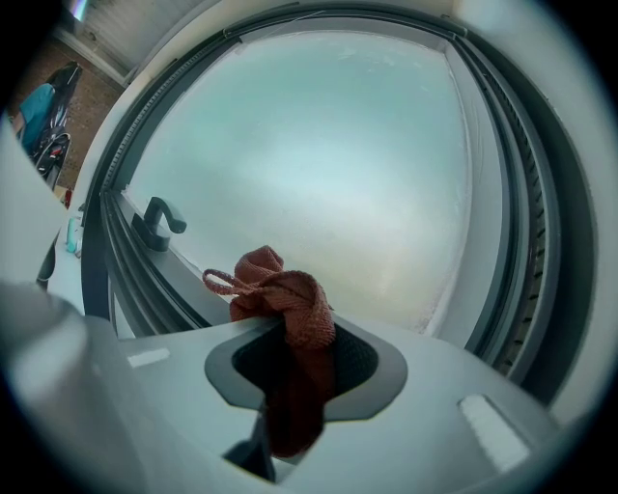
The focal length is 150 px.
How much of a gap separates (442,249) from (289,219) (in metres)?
0.16

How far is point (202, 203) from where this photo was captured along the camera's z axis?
169 mm

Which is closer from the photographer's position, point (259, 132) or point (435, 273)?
point (435, 273)

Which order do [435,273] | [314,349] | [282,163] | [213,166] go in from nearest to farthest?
[314,349] → [435,273] → [282,163] → [213,166]

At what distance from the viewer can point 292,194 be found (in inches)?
5.77

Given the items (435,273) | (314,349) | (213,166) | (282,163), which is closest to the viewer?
(314,349)

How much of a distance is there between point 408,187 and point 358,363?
155 mm

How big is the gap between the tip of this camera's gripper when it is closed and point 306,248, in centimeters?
5.7

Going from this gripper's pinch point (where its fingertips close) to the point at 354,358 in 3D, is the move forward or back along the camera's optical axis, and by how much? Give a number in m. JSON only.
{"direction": "back", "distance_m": 0.043}

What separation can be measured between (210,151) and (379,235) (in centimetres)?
26.0

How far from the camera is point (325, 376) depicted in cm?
7.6

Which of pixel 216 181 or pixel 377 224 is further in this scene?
pixel 216 181

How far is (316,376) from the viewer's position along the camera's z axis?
7.6 centimetres

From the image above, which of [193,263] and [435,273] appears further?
[193,263]

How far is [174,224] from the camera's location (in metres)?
0.11

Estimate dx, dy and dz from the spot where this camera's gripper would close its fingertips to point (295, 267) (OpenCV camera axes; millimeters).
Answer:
(-5, -28, 31)

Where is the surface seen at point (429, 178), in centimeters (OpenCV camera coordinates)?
(13.0, -6.9, 12.3)

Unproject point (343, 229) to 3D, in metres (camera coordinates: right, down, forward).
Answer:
(0.032, -0.012, 0.134)

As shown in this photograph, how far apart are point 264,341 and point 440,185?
208 millimetres

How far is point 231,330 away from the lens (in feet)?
0.22

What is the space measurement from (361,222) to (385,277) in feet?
0.18

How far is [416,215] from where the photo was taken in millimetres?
123

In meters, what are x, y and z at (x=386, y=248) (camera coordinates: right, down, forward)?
(0.072, 0.006, 0.125)

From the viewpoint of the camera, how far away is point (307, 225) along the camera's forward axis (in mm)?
140

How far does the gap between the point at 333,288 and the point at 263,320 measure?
7.1 cm

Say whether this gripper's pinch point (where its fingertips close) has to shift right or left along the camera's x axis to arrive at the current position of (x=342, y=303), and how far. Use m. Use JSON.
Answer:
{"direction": "right", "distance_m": 0.038}

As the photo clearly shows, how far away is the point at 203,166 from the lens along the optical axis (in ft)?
0.59
